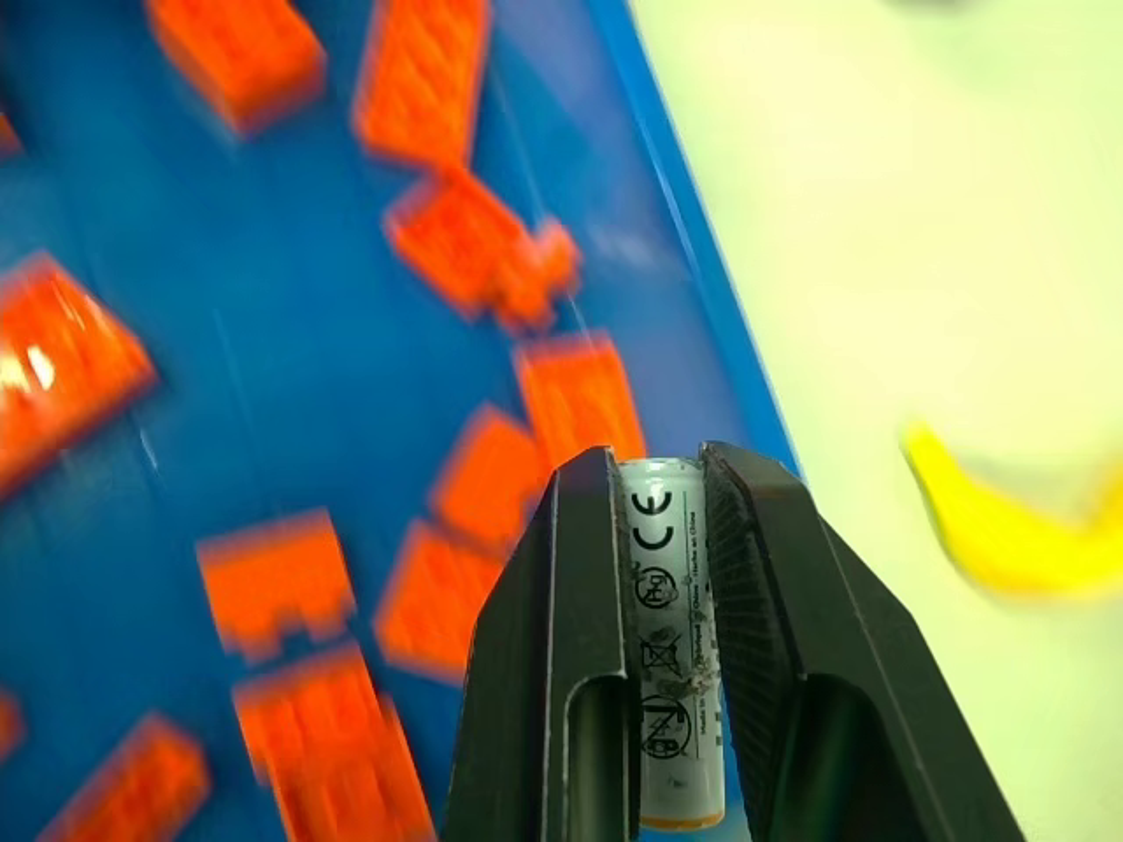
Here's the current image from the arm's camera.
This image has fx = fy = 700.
Is the width of the orange plastic block at (274, 577) larger than 4.3 cm?
No.
If the robot picked up the orange plastic block at (274, 577) and set it down at the silver battery, would the object move farther from the camera or closer to the camera?
Closer.
Looking at the banana, would the silver battery have to come closer to the camera or go farther from it to end up there?
Farther.
The camera is staying still. Which way should the banana move so it's centred from side to side in the photo?
Left.
Without touching the camera, which way should the orange plastic block at (274, 577) be moved sideways so that it's centred horizontally in the frame?
Right.
Given that the orange plastic block at (274, 577) won't move, must the silver battery go left or right to reach it?
Left.
